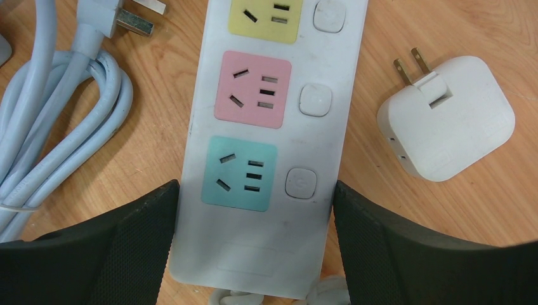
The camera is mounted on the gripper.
Query: How much reach is still needed along the approach axis to get level with the white two-pin charger located at (447, 119)?
Result: 3.0 cm.
Query: Is the white power strip located at (275, 81) within 3 cm of the gripper's line of approach? Answer yes or no.
Result: No.
Query: is the gripper right of the white two-pin charger located at (447, 119)
Answer yes or no.
Result: No.
Query: Measured only along the gripper's pointing direction, how far away from the fingertips is the white power strip located at (275, 81)?
Result: 3.0 cm.
